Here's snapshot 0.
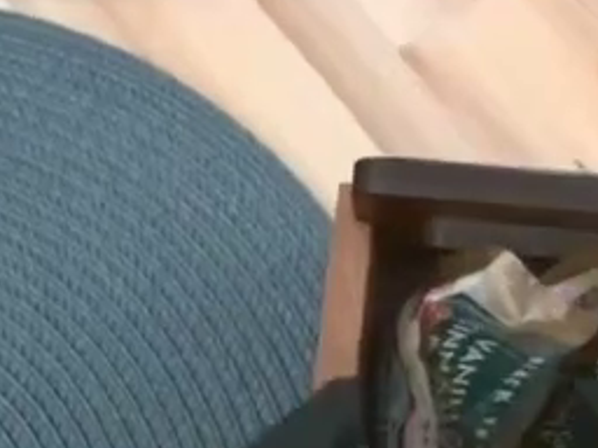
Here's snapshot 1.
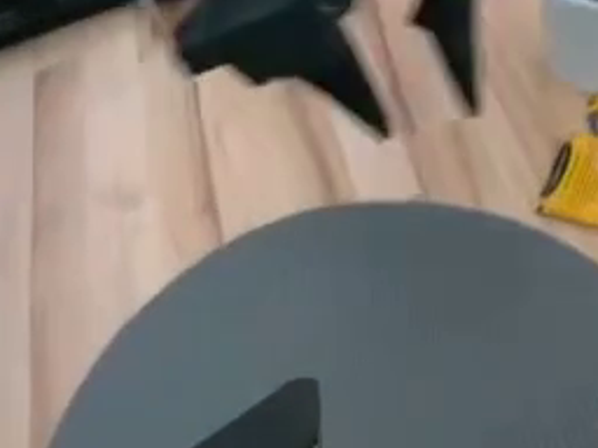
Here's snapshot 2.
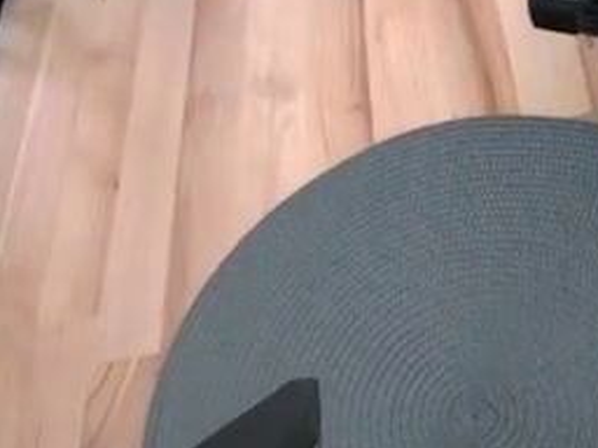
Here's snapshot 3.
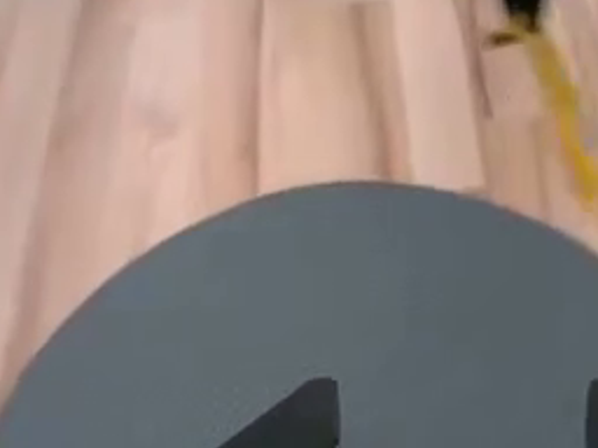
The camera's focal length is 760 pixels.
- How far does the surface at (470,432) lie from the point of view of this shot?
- About 0.350 meters
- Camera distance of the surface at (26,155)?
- About 0.518 meters
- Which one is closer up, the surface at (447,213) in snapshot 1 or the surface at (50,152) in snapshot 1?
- The surface at (447,213) in snapshot 1
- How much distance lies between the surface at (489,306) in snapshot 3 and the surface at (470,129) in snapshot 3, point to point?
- About 0.126 meters
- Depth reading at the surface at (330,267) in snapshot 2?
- About 0.440 meters
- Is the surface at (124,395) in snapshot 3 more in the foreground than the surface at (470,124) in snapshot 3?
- Yes
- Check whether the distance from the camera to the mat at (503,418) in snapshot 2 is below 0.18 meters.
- No
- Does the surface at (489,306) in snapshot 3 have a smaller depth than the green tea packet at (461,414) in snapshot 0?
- No
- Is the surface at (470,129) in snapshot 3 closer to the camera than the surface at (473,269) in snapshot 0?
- No
